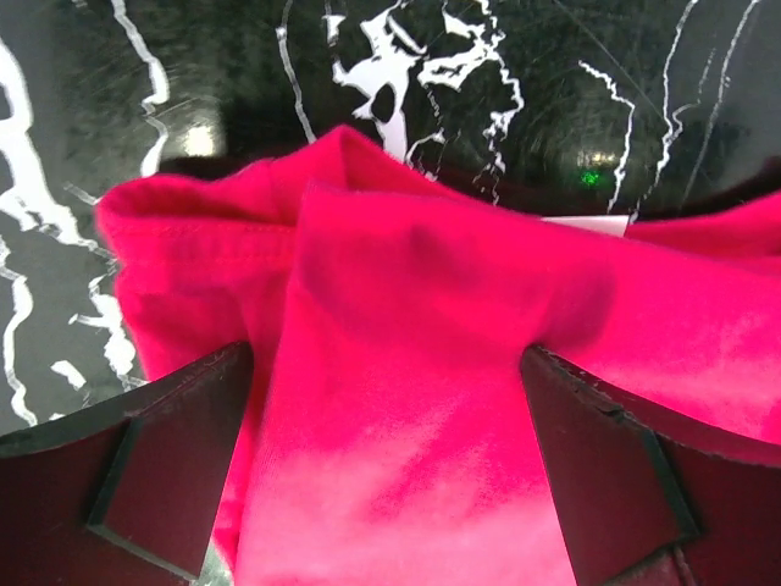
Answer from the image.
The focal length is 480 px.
Input: Tell me the distance from the viewpoint to the crimson red soft cloth t-shirt at column 388, row 298. Give it in inches. Just the number.
Output: 5.1
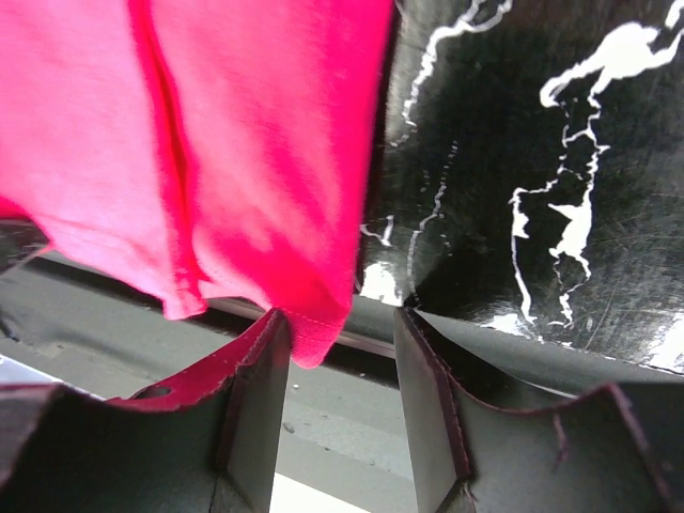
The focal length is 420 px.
Input: Tell me the distance from the viewpoint to the red cloth at column 186, row 138. Give it in inches. Just the number.
Output: 4.8
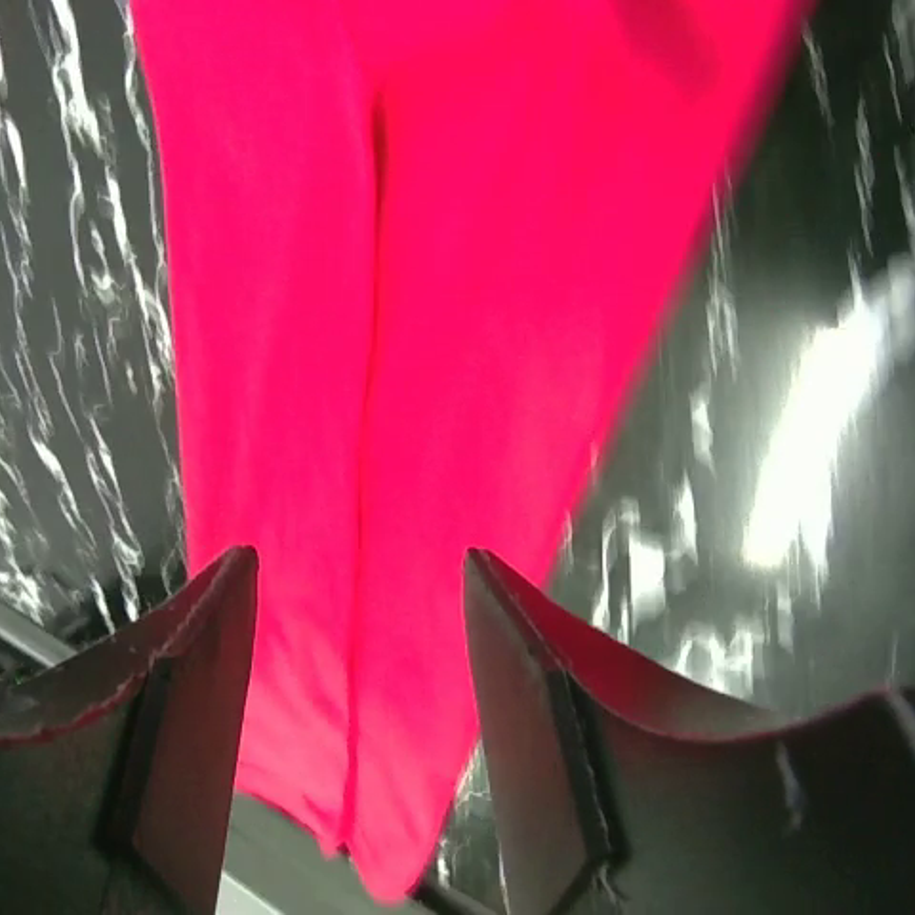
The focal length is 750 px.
Input: Tell me the distance from the viewpoint to the red cloth at column 437, row 204. Give it in inches. Just the number.
Output: 9.8
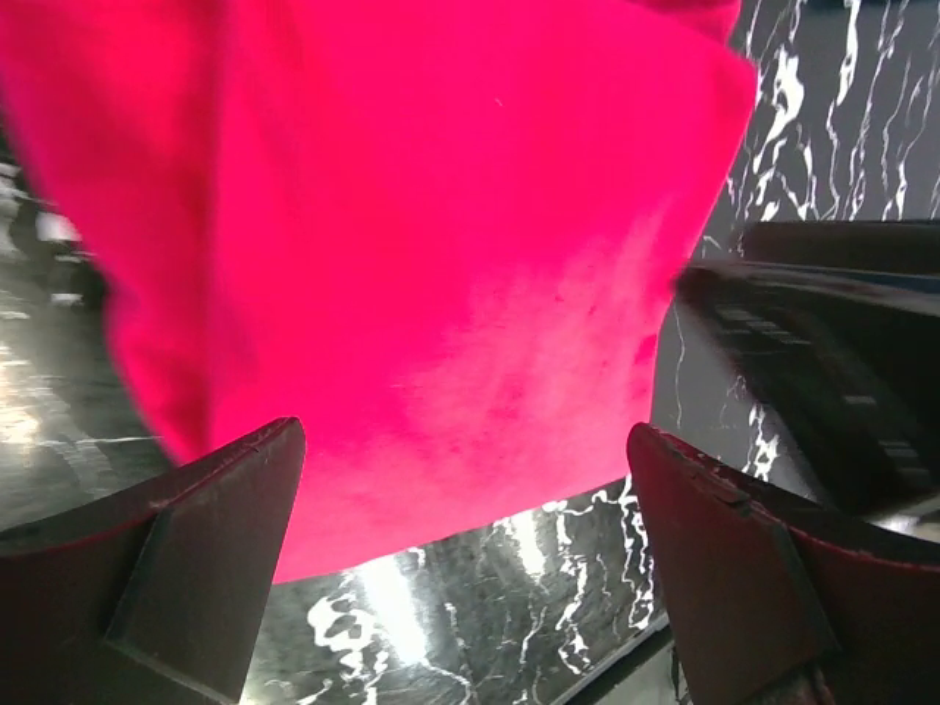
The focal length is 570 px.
Input: Tell me the distance from the viewpoint to the crimson red soft cloth t-shirt at column 397, row 223. Give it in inches. Just the number.
Output: 6.9
